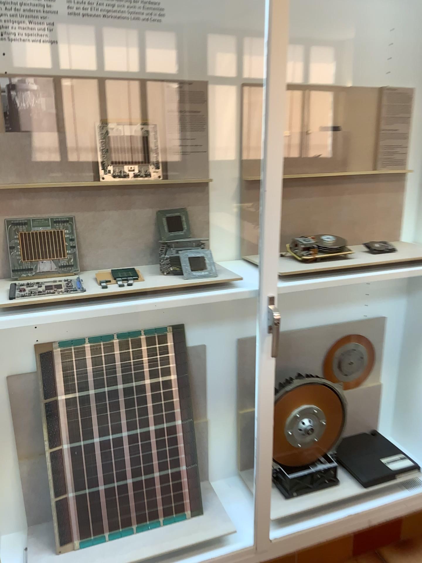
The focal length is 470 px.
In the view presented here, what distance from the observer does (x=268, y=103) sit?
1.29 m

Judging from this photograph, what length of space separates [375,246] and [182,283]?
83 cm

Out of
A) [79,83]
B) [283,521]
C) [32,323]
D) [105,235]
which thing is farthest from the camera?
[283,521]

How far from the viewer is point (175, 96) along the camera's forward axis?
1520 millimetres

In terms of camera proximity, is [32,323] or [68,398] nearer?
[32,323]

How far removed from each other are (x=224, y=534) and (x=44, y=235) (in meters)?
1.23

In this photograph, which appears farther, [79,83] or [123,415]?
[123,415]

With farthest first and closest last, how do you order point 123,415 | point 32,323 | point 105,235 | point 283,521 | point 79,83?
point 283,521
point 123,415
point 105,235
point 79,83
point 32,323

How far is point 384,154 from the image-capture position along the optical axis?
1831 millimetres

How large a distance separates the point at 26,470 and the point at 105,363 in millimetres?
484

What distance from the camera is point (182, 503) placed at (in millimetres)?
1742

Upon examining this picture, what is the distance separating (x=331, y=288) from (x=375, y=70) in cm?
85

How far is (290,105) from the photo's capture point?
1684mm

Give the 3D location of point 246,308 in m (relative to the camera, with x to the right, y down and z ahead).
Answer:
(0.14, 0.13, 1.86)

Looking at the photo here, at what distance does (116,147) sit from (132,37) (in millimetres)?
344

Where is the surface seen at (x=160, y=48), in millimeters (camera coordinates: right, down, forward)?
(-157, -715, 1482)

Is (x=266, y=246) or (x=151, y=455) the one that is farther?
(x=151, y=455)

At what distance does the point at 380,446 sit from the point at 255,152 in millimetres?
1393

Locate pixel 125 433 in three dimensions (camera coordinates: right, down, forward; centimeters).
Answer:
(-30, 56, 168)

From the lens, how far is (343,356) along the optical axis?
204cm

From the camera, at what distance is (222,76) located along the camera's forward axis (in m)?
1.57

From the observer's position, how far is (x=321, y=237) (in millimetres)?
1788

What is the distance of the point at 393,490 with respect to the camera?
1920 millimetres
